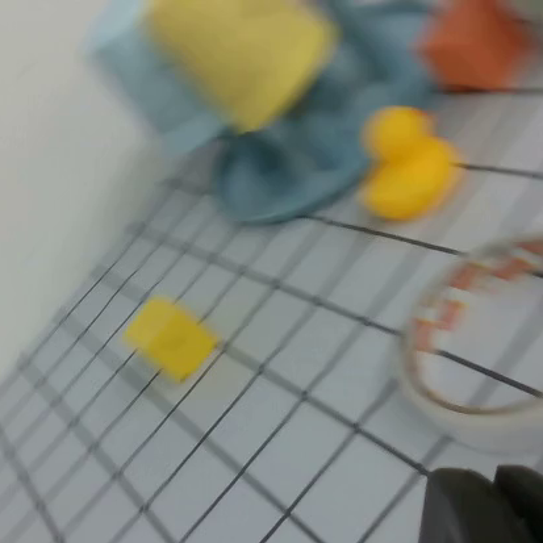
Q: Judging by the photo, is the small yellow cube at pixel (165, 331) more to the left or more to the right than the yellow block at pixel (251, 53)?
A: left
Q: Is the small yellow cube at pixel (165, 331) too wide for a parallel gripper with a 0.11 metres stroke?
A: no
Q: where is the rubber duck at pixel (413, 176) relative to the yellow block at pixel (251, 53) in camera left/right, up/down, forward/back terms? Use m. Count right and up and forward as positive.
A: [+0.080, -0.064, -0.006]
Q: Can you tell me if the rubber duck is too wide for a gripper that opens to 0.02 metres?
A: yes
